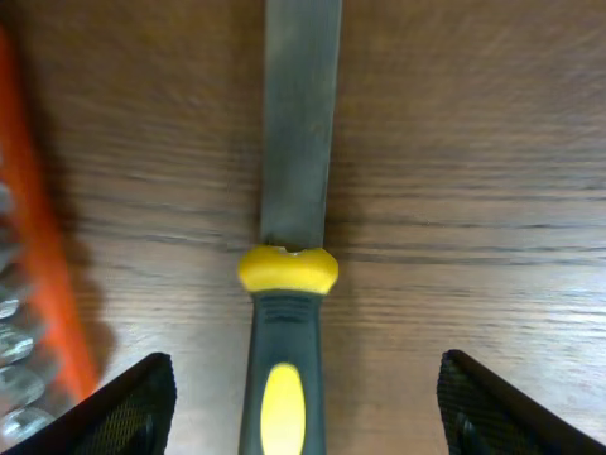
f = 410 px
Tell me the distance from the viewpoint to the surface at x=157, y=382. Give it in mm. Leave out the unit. 86
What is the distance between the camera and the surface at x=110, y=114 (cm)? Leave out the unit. 10.7
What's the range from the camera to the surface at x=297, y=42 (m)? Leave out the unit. 0.088
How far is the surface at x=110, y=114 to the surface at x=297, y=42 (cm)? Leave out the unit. 5.3
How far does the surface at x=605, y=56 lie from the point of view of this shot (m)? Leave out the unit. 0.094
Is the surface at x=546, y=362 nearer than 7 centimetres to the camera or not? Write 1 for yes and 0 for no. 0
